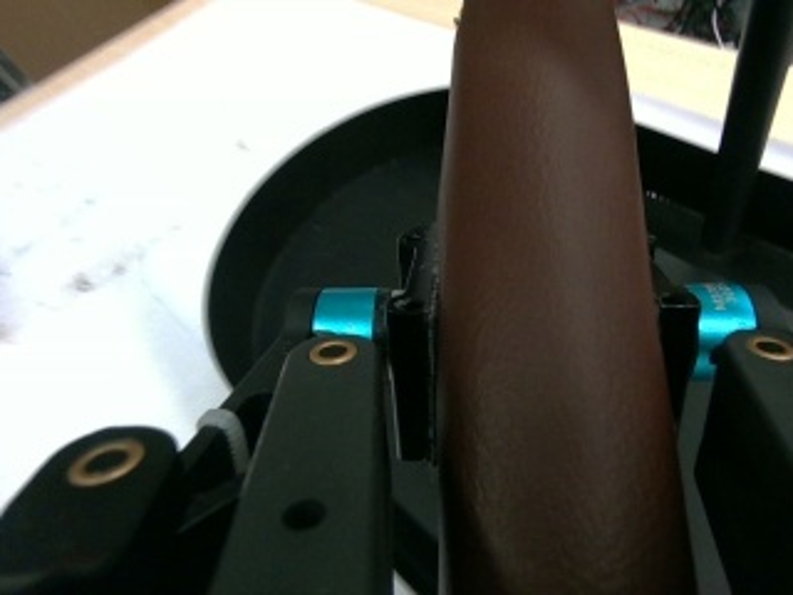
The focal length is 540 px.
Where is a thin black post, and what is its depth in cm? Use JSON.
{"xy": [734, 182], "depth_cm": 15.6}
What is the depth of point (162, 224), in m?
0.254
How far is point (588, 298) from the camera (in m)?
0.078
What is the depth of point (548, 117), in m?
0.088
